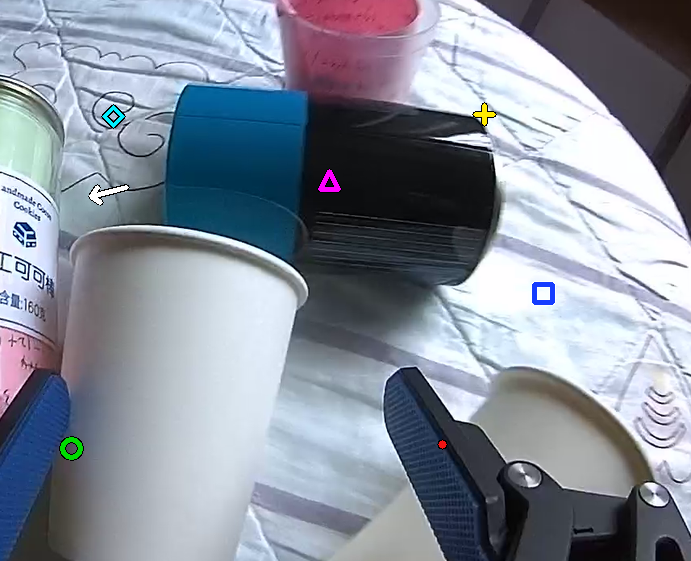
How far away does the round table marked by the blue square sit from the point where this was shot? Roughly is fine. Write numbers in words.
twenty centimetres
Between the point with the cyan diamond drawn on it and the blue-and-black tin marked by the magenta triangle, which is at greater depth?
the point with the cyan diamond drawn on it
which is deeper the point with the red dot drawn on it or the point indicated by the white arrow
the point indicated by the white arrow
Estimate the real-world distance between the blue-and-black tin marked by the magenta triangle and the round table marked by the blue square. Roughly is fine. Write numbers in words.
eleven centimetres
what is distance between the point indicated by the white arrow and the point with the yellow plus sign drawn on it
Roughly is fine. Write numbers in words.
twenty centimetres
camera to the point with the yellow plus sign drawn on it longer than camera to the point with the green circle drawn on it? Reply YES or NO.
YES
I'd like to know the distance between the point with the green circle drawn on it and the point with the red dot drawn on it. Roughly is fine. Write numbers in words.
eight centimetres
